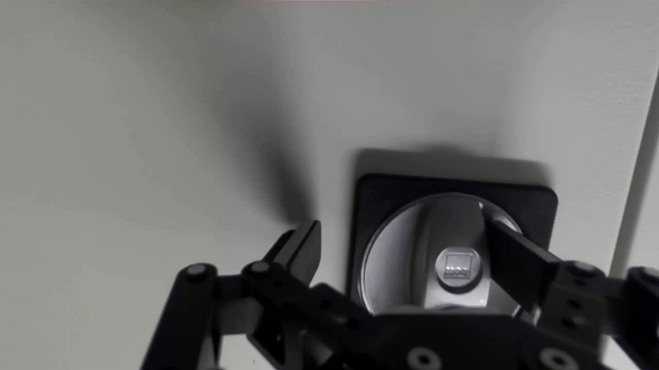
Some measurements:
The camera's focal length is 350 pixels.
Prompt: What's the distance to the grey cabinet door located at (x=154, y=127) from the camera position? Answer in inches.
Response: Approx. 6.5 inches.

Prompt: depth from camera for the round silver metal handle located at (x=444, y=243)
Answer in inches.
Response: Approx. 6.2 inches.

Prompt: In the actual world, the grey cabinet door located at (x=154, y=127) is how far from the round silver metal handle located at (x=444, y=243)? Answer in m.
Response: Approx. 0.143 metres.

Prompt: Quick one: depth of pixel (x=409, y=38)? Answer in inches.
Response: Approx. 6.1 inches.

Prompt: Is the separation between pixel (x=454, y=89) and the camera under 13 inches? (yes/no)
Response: Yes.

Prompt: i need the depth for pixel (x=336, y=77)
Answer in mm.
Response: Approx. 158 millimetres.

